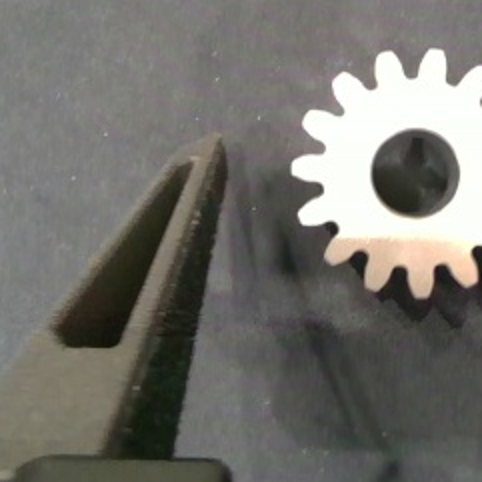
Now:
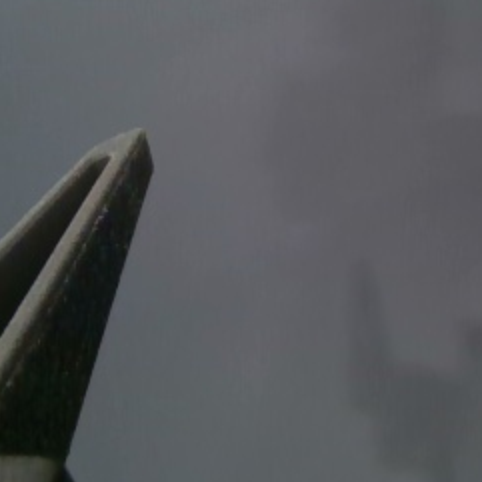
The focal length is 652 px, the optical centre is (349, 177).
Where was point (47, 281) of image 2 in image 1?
on the gripper
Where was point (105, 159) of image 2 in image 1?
on the gripper
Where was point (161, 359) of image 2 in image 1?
out of view
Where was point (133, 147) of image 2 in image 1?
on the gripper
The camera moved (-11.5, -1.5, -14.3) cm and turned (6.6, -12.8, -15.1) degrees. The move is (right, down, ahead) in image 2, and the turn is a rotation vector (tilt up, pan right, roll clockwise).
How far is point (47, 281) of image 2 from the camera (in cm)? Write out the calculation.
Match in image 1: it moves with the camera, so can't triangulate
Depth ≈ 8.6 cm
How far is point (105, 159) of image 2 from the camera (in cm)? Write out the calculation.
Match in image 1: it moves with the camera, so can't triangulate
Depth ≈ 11.6 cm
